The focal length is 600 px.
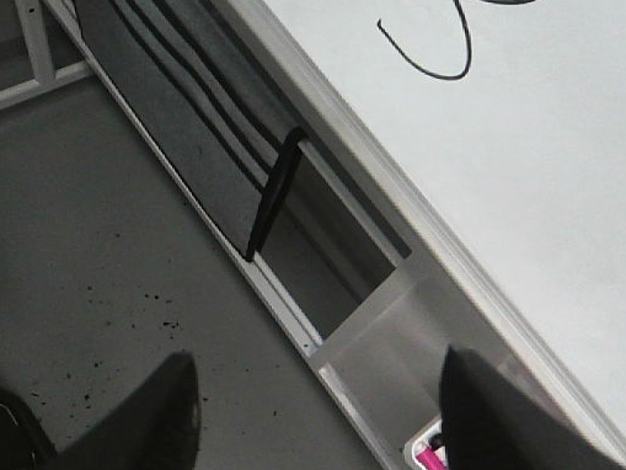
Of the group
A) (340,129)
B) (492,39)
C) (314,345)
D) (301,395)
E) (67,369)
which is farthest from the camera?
(301,395)

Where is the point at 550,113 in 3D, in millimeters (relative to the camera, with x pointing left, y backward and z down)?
(-126, -318, -64)

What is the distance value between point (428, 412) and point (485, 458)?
1.661 ft

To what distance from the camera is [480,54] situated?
0.33 m

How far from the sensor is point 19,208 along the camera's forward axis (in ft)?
3.70

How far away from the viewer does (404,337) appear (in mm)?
534

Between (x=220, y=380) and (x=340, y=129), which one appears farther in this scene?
(x=220, y=380)

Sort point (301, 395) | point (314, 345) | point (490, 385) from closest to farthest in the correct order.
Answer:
point (490, 385)
point (314, 345)
point (301, 395)

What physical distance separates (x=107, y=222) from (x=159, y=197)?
0.11m

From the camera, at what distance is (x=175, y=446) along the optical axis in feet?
0.31

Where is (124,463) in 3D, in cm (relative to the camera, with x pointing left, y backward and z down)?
(2.3, -7.6, 2.8)

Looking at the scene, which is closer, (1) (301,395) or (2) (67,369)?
(2) (67,369)

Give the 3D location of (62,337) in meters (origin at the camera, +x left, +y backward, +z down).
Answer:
(0.432, -1.058, 0.177)

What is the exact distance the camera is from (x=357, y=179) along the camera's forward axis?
43.4 cm

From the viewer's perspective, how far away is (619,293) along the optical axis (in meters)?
0.32

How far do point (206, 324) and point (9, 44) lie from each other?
1.992 feet

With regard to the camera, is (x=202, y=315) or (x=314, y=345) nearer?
(x=314, y=345)

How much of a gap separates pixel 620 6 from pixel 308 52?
0.18m

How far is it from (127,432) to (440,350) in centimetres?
43.9

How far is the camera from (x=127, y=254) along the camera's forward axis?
114.1 cm

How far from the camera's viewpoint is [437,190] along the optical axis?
0.36 meters

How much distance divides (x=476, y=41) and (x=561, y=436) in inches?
11.39

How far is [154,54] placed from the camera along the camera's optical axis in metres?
0.62
